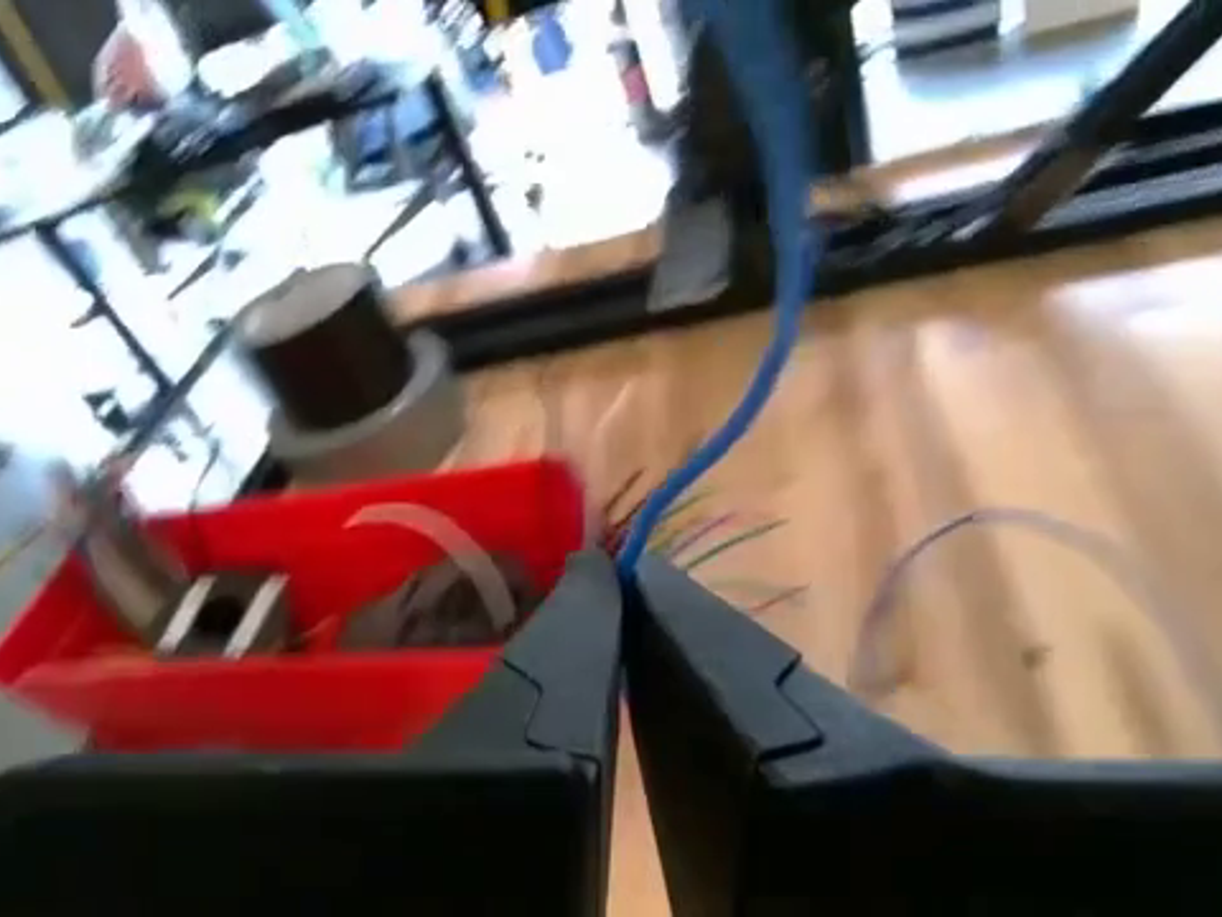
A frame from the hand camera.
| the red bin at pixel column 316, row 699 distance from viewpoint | 32.5 centimetres |
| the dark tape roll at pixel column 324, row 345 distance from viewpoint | 51.1 centimetres |
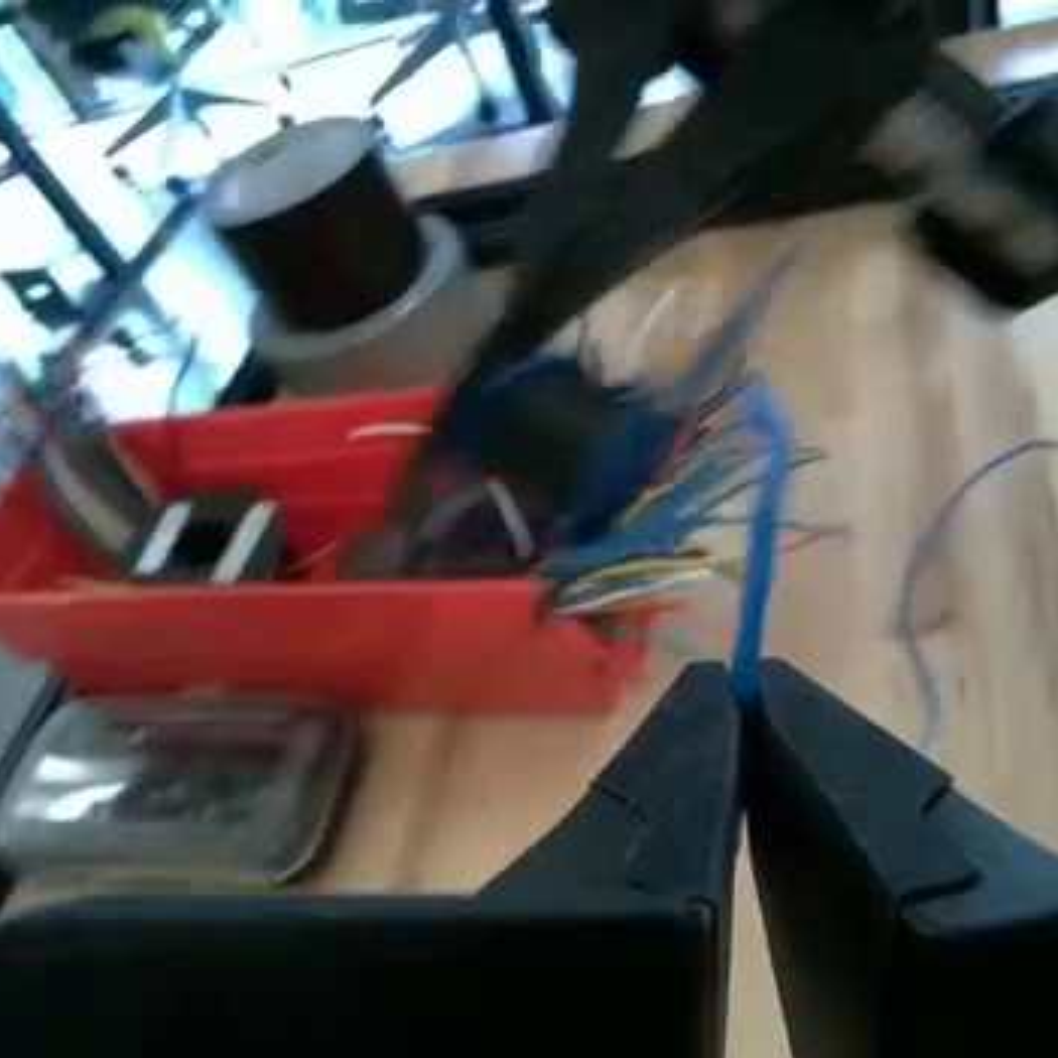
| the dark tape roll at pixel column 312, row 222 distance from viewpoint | 50.4 centimetres |
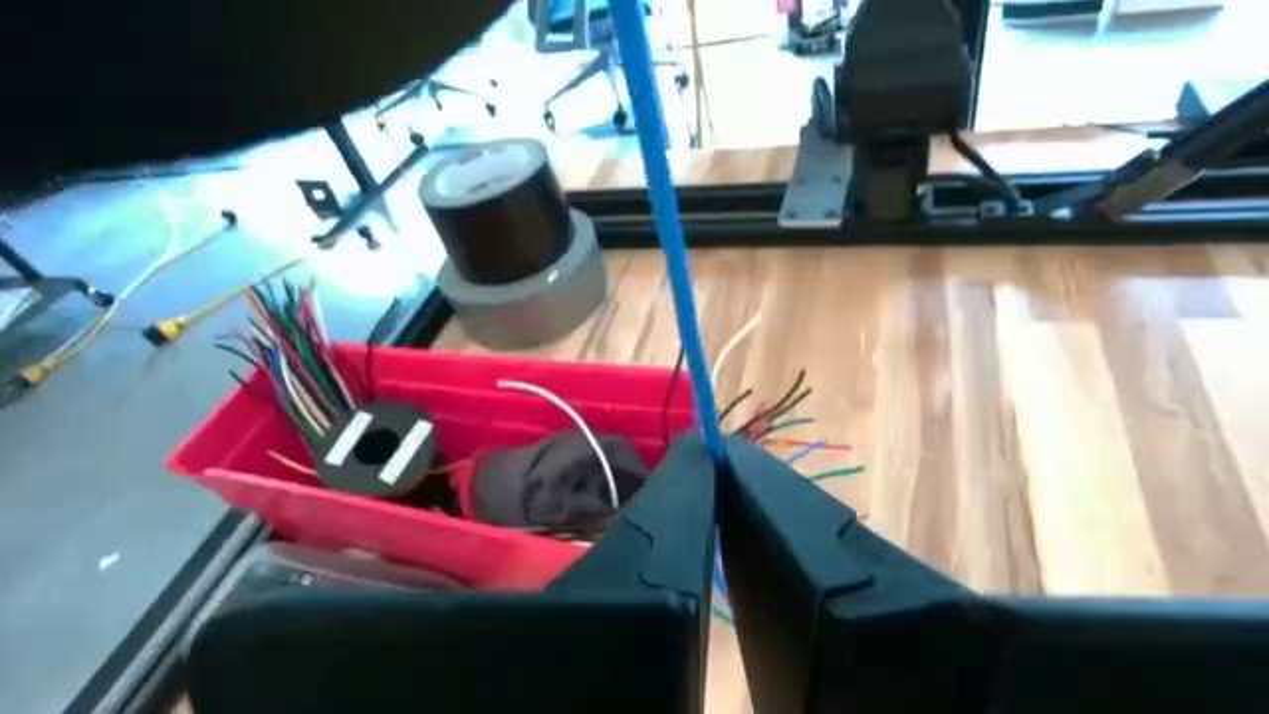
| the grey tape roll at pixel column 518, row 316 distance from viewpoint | 48.5 centimetres |
